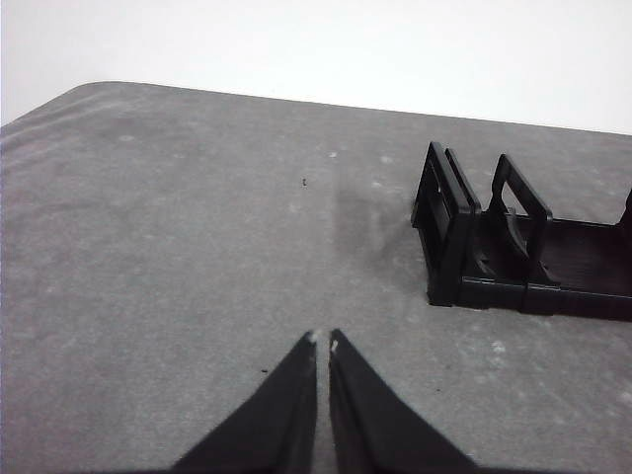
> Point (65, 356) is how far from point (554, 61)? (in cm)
72.3 cm
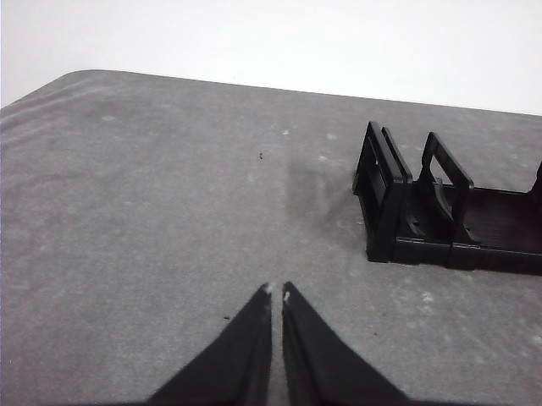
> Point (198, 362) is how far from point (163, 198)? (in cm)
31.3 cm
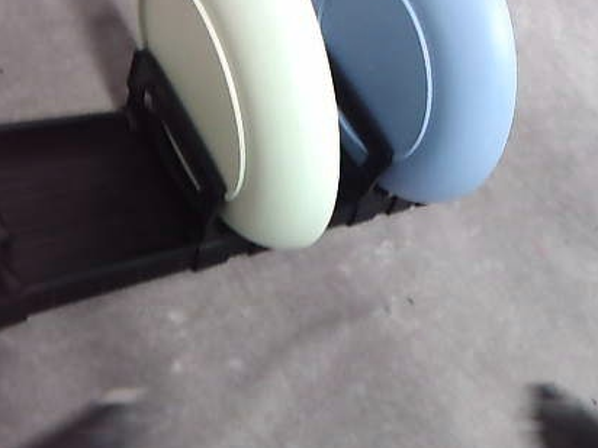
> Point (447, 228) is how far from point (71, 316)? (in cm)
29.8 cm
